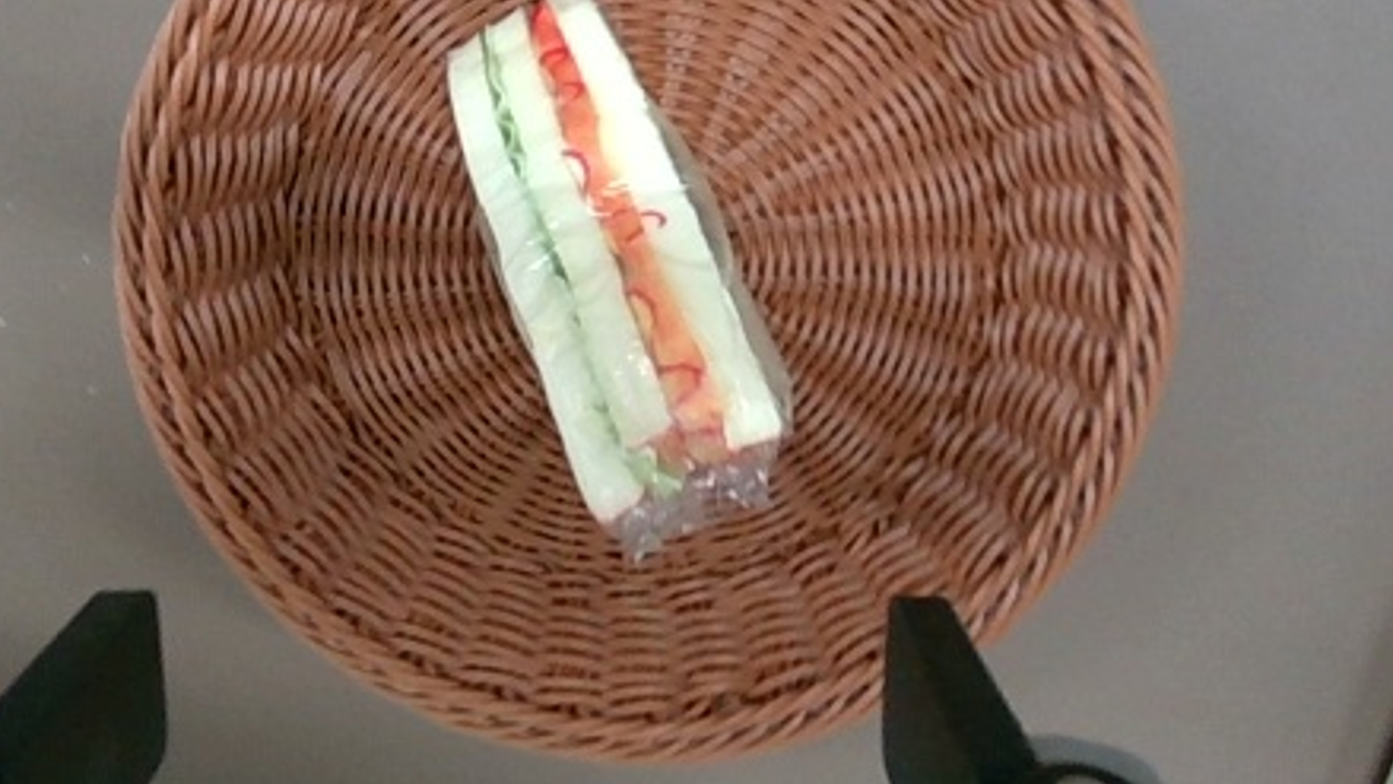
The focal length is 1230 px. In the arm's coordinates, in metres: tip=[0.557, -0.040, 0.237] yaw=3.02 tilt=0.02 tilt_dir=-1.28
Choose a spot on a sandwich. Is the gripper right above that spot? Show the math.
Sandwich: pixel (610, 274)
Spot straight below the gripper: (573, 376)
Offset right in the picture ≈ 0.009 m
Offset up in the picture ≈ 0.021 m
Picture right, in the arm's axes = (cos(yaw), sin(yaw)) = (cos(3.02), sin(3.02)) = (-0.993, 0.121)
Picture up, in the arm's axes = (-sin(yaw), cos(yaw)) = (-0.121, -0.993)
Move = offset right × picture right + offset up × picture up = 0.009 × (-0.993, 0.121) + 0.021 × (-0.121, -0.993) = (-0.011, -0.020) m
Goal = tip + move = (0.557, -0.040) + (-0.011, -0.020) = (0.546, -0.060) m
Distance to move = √((-0.011)² + (-0.020)²) = 0.023 m
Lined up (within 0.02 m)? 0.023 ≥ 0.02, so no
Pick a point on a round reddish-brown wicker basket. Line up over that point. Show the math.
Round reddish-brown wicker basket: pixel (334, 14)
Spot straight below the gripper: (573, 376)
Offset right in the picture ≈ -0.071 m
Offset up in the picture ≈ 0.084 m
Picture right, in the arm's axes = (cos(yaw), sin(yaw)) = (cos(3.02), sin(3.02)) = (-0.993, 0.121)
Picture up, in the arm's axes = (-sin(yaw), cos(yaw)) = (-0.121, -0.993)
Move = offset right × picture right + offset up × picture up = -0.071 × (-0.993, 0.121) + 0.084 × (-0.121, -0.993) = (0.060, -0.092) m
Goal = tip + move = (0.557, -0.040) + (0.060, -0.092) = (0.617, -0.132) m
Distance to move = √(0.060² + (-0.092)²) = 0.110 m
Lined up before the move (within 0.02 m)? 0.110 ≥ 0.02, so no
